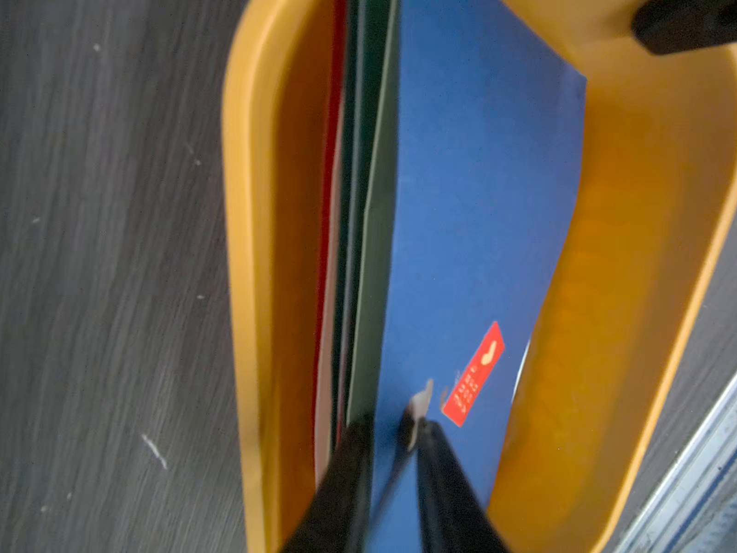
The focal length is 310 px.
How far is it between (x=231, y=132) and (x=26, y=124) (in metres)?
0.10

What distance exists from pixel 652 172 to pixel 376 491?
14.2cm

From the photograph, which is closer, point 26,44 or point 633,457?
point 26,44

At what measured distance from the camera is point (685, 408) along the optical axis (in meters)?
0.23

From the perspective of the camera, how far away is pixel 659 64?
9.2cm

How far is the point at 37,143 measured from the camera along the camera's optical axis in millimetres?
118

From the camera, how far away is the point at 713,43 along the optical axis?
0.239ft

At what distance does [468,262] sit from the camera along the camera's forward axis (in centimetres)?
10.0

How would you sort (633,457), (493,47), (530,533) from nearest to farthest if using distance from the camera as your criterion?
(493,47) < (633,457) < (530,533)

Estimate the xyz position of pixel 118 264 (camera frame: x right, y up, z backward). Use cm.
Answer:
(-10.4, 0.5, -13.5)

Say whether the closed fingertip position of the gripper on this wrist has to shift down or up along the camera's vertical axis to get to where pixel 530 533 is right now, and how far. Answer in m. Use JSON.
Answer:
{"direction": "down", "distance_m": 0.070}

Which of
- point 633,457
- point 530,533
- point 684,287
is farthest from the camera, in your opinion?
point 530,533

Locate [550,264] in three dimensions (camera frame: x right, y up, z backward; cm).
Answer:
(8.6, 0.5, -14.1)

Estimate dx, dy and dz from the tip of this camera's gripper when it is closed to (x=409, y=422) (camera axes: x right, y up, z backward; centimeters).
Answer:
(0.6, 1.0, 1.0)

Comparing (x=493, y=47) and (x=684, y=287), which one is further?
(x=684, y=287)

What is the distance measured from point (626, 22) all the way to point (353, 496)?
146 mm

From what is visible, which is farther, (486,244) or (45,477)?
(45,477)

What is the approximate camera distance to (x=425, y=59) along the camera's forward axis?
70 millimetres

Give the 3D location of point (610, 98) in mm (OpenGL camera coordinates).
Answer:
(95, 66, -115)

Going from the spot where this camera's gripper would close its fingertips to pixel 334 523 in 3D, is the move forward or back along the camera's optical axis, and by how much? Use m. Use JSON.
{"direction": "back", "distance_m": 0.036}

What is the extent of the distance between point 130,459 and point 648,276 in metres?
0.25

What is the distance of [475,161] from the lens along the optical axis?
89 millimetres

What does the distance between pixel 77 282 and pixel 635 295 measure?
230mm

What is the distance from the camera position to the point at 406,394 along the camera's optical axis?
8.6 cm

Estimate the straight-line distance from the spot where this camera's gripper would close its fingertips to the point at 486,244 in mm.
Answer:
68

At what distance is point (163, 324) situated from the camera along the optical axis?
0.477ft

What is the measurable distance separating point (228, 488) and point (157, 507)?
3.5 centimetres
